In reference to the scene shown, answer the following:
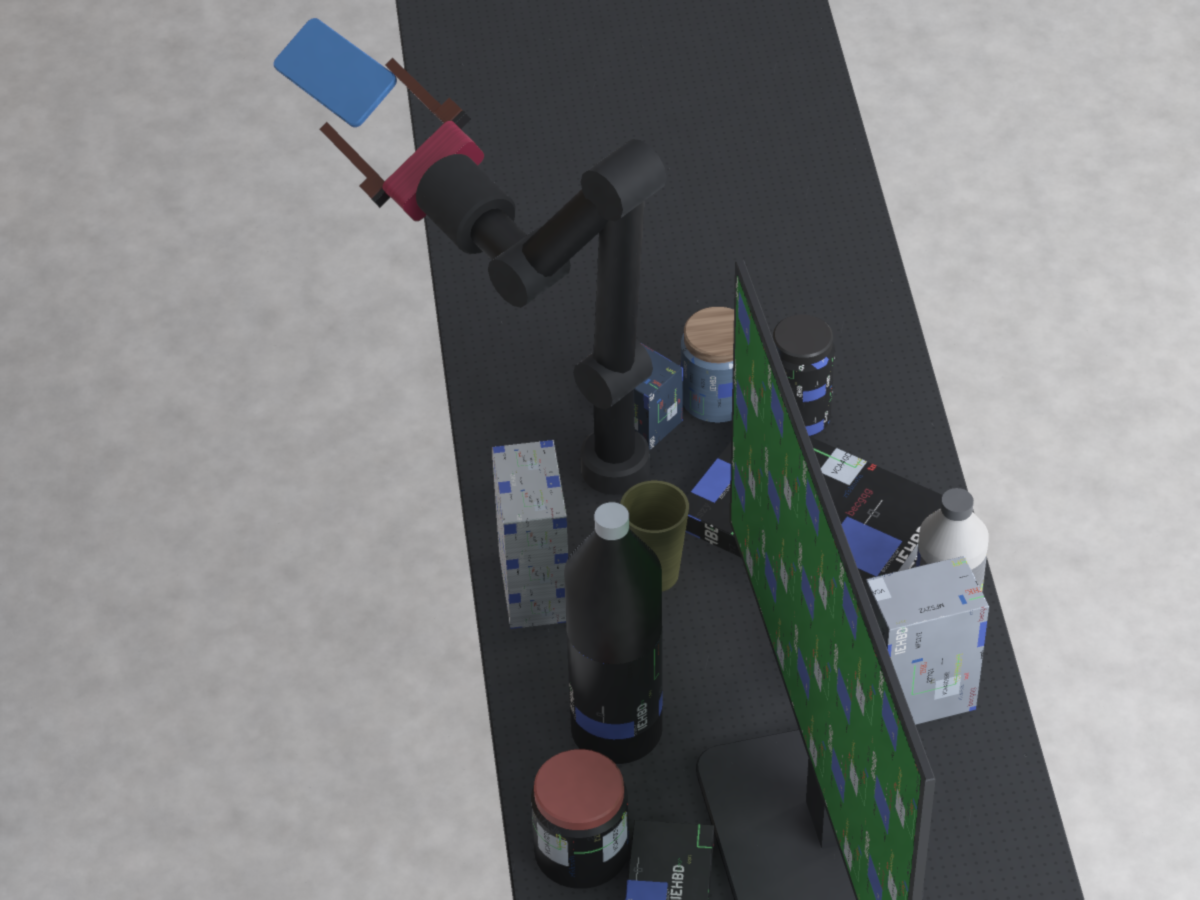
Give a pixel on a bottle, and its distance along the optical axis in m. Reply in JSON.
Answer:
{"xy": [614, 640], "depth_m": 2.625}

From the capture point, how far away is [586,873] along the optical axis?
8.690 ft

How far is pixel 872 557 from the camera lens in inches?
113.87

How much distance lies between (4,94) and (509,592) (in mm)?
2272

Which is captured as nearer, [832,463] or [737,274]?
[737,274]

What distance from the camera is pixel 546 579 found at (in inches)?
111.29

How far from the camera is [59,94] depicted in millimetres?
4793

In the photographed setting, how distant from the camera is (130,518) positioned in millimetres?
4178

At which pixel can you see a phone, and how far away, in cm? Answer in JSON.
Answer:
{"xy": [335, 72], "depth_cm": 297.3}

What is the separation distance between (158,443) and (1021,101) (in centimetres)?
151.3

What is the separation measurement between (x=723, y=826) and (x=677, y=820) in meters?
0.046

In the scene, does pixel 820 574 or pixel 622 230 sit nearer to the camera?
pixel 820 574

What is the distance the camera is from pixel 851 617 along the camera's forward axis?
7.633 feet

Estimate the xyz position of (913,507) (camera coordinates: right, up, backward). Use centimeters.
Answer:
(31.5, -5.8, -293.5)

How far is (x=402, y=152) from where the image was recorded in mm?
4684

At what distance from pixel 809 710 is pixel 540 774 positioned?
25.3 centimetres

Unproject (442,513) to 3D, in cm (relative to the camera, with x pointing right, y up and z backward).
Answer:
(-22.5, -9.1, -417.4)

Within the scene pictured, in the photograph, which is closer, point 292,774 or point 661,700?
point 661,700

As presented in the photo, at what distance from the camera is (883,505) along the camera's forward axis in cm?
293.7
